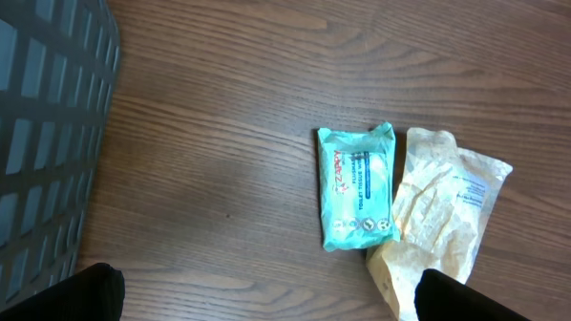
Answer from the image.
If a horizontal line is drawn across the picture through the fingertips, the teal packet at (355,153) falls above it.
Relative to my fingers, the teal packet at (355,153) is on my right.
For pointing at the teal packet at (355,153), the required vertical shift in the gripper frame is down.
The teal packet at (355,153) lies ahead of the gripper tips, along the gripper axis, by 213 mm.
